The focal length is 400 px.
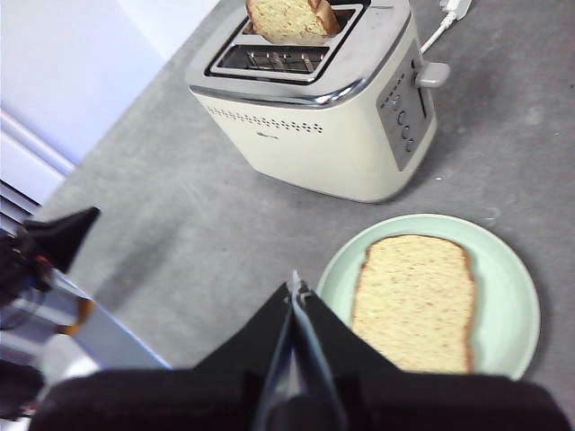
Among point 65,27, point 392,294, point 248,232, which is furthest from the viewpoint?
point 65,27

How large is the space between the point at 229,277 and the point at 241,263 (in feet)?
0.074

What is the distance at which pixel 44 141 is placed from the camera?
4.236ft

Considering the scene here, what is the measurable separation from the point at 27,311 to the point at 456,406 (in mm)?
589

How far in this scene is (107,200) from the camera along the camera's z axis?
72.4 centimetres

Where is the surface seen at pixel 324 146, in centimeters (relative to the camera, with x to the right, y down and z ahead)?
(3.1, -6.9, 41.2)

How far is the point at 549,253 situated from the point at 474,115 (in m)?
0.204

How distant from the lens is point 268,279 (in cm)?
49.3

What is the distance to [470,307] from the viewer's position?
36.6cm

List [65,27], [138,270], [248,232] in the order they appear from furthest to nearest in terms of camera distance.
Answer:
[65,27] → [138,270] → [248,232]

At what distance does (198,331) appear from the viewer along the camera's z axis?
0.493 metres

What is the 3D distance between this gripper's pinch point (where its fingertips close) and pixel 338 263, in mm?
315

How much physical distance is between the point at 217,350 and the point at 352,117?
1.022 ft

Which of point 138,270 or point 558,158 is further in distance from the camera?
point 138,270

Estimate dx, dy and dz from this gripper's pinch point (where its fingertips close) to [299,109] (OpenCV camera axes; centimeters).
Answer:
(0.5, -12.4, 24.2)

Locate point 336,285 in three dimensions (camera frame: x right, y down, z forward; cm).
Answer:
(4.5, 7.7, 43.7)

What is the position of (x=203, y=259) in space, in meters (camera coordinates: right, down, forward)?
(-0.125, 0.063, 0.554)

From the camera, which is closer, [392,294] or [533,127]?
[392,294]

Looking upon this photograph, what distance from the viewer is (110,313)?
0.571 m

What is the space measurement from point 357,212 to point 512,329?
0.679 ft

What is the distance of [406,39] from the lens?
0.377 meters

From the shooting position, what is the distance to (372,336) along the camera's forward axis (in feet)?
1.263

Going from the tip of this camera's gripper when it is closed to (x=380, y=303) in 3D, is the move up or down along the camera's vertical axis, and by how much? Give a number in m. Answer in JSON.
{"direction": "down", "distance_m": 0.063}

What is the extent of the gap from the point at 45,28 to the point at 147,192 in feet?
2.866

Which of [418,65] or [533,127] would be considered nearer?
[418,65]

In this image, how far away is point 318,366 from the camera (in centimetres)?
8.8

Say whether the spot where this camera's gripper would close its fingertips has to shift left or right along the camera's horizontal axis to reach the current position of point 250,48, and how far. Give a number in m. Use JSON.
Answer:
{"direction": "left", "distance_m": 0.051}
